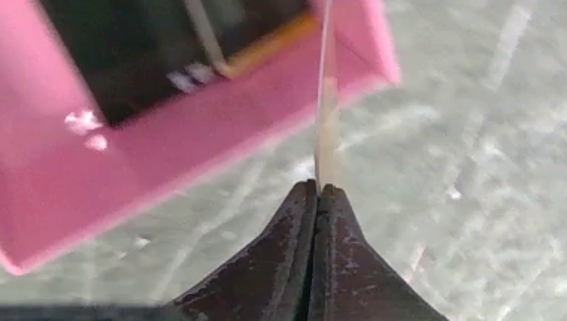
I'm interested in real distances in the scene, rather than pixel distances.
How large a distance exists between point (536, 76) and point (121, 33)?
26.6 centimetres

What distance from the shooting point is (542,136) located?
1.432ft

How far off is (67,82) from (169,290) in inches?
5.52

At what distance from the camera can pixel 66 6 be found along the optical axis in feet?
0.876

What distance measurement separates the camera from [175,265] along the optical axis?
1.205ft

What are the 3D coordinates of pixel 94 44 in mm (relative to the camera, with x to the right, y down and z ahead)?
(-79, -49, 278)

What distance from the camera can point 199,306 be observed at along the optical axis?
8.3 centimetres

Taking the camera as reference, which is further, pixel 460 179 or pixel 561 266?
pixel 561 266

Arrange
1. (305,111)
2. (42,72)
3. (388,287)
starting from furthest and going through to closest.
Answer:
(42,72) → (305,111) → (388,287)

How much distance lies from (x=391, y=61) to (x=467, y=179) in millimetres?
192

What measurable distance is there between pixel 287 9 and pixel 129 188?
109mm

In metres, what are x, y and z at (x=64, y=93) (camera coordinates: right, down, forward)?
(-0.094, -0.030, 0.290)

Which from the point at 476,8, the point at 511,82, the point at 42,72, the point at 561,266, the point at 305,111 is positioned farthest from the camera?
the point at 561,266

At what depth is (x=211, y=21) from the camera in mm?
285

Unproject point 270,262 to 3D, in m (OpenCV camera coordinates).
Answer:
(-0.002, 0.015, 0.098)

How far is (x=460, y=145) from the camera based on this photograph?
409 mm

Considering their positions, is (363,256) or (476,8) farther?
(476,8)

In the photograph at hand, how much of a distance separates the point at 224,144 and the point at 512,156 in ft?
0.821

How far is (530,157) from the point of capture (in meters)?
0.442

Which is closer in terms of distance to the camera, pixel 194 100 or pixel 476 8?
pixel 194 100

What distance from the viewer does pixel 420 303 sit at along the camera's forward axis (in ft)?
0.263

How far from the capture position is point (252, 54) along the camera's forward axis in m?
0.297
